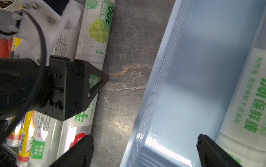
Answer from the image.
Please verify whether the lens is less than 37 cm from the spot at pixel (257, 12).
yes
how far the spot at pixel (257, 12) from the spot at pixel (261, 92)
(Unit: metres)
That's roughly 0.119 m.
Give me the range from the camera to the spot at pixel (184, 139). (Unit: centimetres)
18.2 cm or so.
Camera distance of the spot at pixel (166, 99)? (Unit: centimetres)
That's 19.3 cm.
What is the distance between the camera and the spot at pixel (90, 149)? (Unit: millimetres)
That's 104 mm.
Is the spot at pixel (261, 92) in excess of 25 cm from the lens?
no
